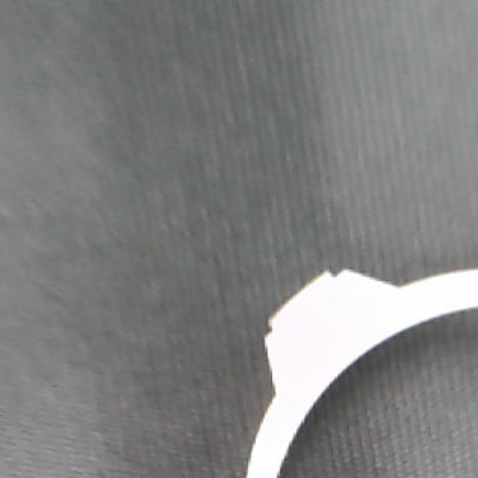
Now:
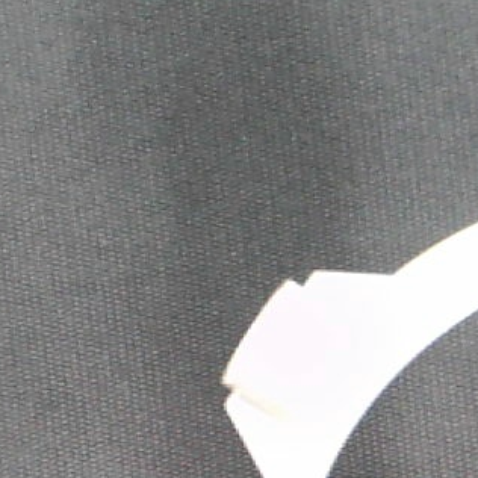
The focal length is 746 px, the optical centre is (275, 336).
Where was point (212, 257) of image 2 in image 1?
[144, 222]
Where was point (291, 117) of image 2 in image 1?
[232, 30]
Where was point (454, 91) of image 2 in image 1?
out of view
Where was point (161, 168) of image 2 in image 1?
[67, 108]
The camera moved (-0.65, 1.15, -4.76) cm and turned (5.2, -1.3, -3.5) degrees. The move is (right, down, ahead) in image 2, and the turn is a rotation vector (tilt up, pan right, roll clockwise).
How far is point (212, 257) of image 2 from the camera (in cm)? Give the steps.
Match in image 1: (144, 222)
Lens distortion: small
Corrected for the turn = (144, 222) rotated by (-5.2, 1.3, 3.5) degrees = (168, 284)
Parallax in x = 168 - 212 = -44 px
Pixels from centre = 168 - 275 = -107 px
Depth = (focal length · move right - pixels from centre · move ahead) / parallax = (746 · (-0.65) - (-107) · (-4.76)) / (-44) = (-484.9 - 509.32) / (-44) = -994.22 / (-44) = 22.6 cm
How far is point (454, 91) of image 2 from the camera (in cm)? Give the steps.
Match in image 1: out of view, so can't triangulate
Depth by eye ≈ 21.9 cm
